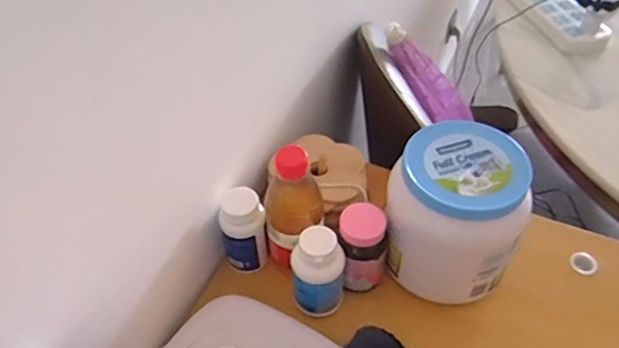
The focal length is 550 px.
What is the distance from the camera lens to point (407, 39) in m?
0.81

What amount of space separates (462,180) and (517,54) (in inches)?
24.35

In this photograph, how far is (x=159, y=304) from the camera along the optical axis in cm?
59.4

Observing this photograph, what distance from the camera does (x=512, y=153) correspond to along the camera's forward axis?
1.804 ft

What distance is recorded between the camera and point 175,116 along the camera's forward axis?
3.996 feet

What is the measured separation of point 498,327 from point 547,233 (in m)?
0.15

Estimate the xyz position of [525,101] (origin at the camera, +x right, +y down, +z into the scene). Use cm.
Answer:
(38.1, -12.8, 96.5)

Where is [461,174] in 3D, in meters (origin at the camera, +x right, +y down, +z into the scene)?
(0.147, 0.000, 0.530)

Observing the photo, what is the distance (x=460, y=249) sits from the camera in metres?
0.53

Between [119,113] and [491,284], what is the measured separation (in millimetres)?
910

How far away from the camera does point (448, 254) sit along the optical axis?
0.54 m

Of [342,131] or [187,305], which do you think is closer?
[187,305]

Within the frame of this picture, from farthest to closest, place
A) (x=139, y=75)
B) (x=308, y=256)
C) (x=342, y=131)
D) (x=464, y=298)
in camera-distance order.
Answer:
1. (x=139, y=75)
2. (x=342, y=131)
3. (x=464, y=298)
4. (x=308, y=256)

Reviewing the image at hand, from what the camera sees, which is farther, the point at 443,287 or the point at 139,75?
the point at 139,75

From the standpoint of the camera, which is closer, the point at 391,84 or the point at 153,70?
the point at 391,84

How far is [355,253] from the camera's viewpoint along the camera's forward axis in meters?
0.57

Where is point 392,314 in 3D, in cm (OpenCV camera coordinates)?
(9.0, 15.4, 59.7)

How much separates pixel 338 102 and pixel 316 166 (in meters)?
0.30

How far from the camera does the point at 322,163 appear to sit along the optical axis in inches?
26.47

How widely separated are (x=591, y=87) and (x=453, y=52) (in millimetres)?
1073

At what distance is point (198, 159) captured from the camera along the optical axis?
124.6cm

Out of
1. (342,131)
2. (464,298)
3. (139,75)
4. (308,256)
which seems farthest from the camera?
(139,75)

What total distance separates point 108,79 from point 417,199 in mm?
880
